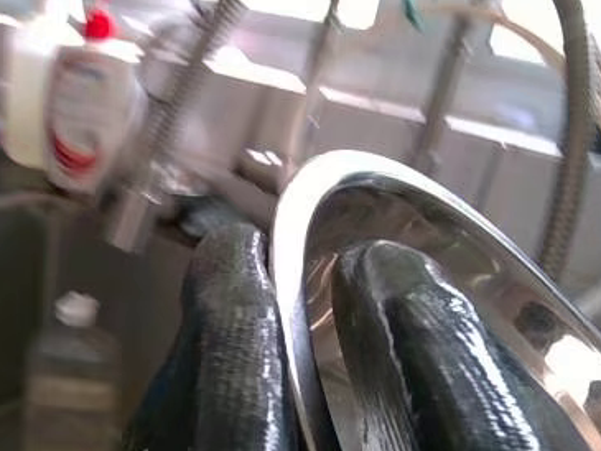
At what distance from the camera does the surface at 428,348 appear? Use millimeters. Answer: About 68 millimeters from the camera.
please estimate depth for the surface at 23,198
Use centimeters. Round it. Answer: Around 56 centimeters.
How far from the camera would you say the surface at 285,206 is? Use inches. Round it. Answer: Somewhere near 5 inches.
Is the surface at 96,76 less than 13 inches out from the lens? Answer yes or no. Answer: No
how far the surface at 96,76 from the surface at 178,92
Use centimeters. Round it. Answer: About 24 centimeters, straight-line.
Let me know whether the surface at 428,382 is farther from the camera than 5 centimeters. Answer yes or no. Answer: Yes
